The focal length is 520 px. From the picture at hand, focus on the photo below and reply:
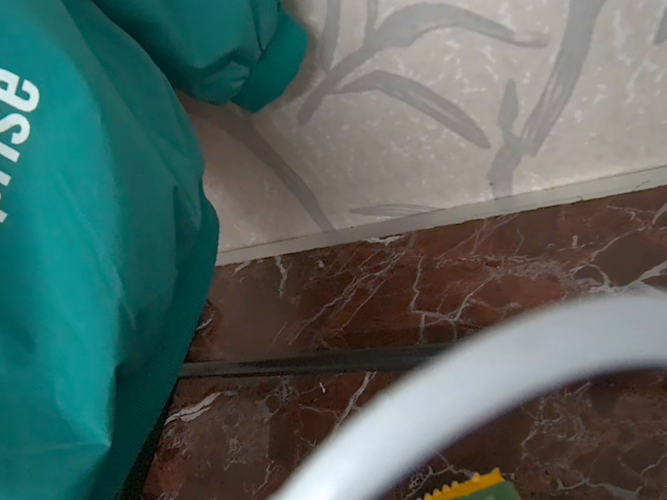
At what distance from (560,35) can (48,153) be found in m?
0.332

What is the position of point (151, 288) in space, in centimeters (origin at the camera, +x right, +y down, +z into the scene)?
(-8.7, 1.8, 24.1)

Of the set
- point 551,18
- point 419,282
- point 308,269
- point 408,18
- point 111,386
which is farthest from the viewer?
point 308,269

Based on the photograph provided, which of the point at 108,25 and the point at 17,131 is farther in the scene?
the point at 108,25

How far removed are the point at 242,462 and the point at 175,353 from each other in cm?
23.3

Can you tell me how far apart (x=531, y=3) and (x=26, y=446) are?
380mm

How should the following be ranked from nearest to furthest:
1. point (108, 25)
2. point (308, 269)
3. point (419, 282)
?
1. point (108, 25)
2. point (419, 282)
3. point (308, 269)

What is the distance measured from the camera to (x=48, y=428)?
21.1 cm

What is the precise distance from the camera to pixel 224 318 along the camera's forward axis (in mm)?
617

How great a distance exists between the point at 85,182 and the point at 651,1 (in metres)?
0.346

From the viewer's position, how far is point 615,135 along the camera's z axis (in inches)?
16.78

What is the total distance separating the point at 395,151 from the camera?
50.0 cm

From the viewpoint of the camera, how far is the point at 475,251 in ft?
1.523

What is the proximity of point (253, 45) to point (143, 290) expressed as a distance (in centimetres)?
18.5

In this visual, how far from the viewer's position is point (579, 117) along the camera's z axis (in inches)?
16.62

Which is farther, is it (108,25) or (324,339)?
(324,339)

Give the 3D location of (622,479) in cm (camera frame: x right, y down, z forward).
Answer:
(17.5, 13.2, 31.0)

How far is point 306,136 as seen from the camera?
516 millimetres

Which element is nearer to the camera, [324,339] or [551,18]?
[551,18]

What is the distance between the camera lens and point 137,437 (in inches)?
10.22

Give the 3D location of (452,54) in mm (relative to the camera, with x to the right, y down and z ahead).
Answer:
(87, -133, 411)

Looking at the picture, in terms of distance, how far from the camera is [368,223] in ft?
1.927

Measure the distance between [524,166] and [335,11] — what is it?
0.201 meters
